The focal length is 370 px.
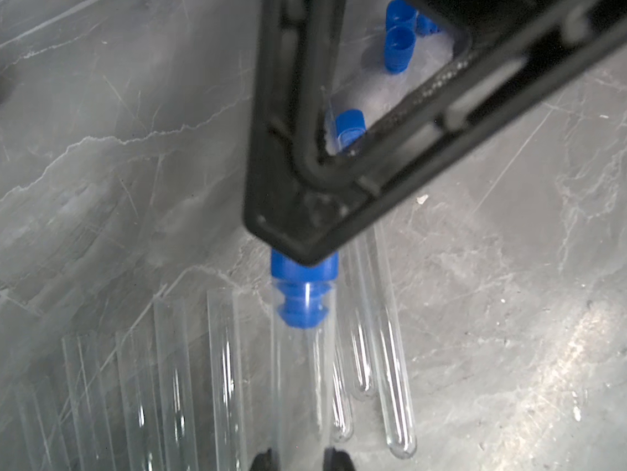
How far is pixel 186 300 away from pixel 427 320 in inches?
4.95

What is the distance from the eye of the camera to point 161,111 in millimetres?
228

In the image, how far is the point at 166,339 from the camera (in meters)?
0.19

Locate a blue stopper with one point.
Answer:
(305,290)

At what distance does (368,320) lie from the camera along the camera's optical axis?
0.604ft

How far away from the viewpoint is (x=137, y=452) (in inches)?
7.15

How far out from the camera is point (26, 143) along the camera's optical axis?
234 mm

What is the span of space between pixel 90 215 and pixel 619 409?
28.5cm

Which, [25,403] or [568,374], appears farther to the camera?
[25,403]

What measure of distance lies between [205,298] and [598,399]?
194mm

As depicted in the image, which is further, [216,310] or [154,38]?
[154,38]

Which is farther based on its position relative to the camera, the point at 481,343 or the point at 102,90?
the point at 102,90

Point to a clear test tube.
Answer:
(300,387)

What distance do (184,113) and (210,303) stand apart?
0.11 m

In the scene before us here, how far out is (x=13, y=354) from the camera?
0.663 feet

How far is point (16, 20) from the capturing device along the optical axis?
259 millimetres

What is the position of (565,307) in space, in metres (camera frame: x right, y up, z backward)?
(0.120, -0.033, -0.174)

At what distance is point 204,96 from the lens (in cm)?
22.7

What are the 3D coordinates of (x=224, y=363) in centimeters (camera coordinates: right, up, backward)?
(-4.6, -6.2, -18.7)
